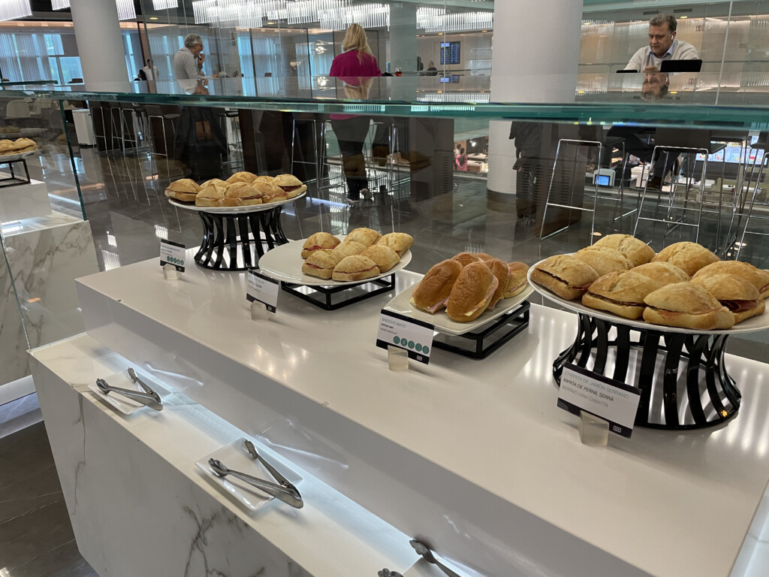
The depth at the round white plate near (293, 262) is 149 cm.
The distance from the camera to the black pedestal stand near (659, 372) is 117 cm.
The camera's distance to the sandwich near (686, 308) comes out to 100 cm.
